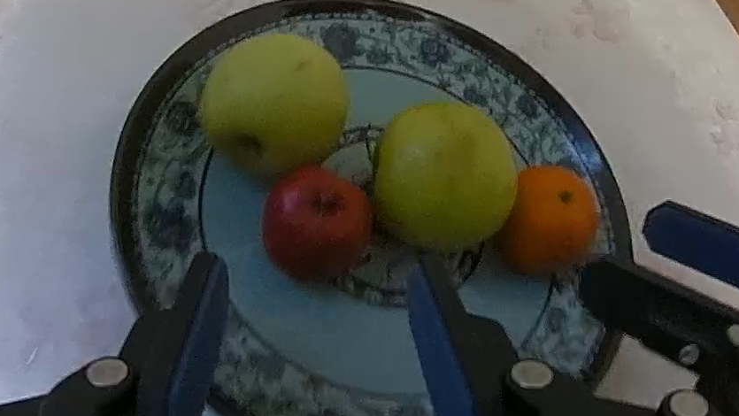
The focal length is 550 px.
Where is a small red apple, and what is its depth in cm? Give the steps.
Location: (314, 211)
Edges: (266, 199), (363, 252)
Size in the image = √((363 − 266)² + (252 − 199)²) = 111 px
Physical size ≈ 3.0 cm
Depth = focal length × physical size / size in the image = 550 × 3.0 / 111 = 14.9 cm
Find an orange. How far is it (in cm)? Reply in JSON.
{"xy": [550, 230], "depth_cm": 15.6}
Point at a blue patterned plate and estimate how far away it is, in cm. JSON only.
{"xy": [319, 366], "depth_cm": 14.2}
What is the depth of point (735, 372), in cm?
8.6
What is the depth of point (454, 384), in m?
0.081
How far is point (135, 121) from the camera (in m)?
0.160
